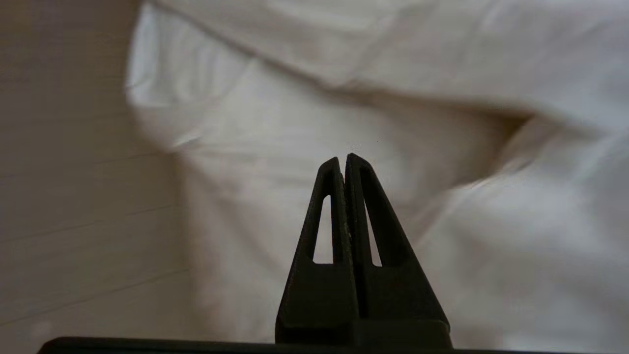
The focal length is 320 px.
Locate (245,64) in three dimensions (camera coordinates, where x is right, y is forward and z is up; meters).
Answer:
(-0.089, 0.409, 0.153)

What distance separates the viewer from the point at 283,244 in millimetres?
287

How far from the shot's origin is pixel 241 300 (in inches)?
11.14

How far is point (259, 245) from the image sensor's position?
0.28m

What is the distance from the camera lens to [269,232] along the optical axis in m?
0.29

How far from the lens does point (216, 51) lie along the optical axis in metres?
0.42

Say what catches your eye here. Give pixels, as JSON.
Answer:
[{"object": "duvet", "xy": [442, 147]}]

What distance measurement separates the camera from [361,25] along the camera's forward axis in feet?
1.06

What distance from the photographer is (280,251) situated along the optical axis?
285mm

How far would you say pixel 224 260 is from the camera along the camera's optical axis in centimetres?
28.8

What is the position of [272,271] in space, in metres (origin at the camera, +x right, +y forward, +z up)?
(-0.037, 0.282, -0.077)
